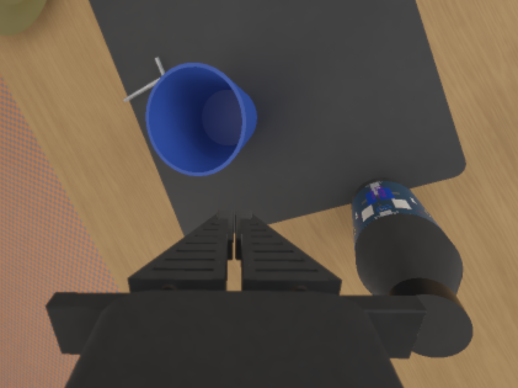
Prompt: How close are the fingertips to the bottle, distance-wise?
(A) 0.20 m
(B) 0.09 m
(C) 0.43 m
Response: B

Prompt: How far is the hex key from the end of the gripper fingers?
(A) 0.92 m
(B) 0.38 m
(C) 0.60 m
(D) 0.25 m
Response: D

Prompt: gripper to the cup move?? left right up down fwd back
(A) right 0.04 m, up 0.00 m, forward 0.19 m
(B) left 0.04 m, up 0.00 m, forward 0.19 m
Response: B

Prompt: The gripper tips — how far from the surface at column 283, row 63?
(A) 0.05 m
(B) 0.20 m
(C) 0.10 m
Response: B

